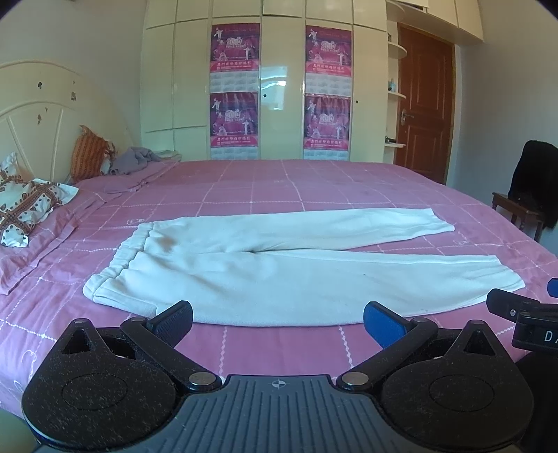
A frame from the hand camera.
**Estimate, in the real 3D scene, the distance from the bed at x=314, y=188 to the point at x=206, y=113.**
1.46 meters

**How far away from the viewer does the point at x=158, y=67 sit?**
1.62 meters

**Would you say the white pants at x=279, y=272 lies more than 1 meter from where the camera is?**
No

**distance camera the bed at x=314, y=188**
0.90 meters

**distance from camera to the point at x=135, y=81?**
1.57 meters

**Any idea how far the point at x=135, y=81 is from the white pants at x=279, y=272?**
2.11 meters

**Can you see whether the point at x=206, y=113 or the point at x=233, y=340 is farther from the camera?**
The point at x=206, y=113

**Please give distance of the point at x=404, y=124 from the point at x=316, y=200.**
2.37 meters

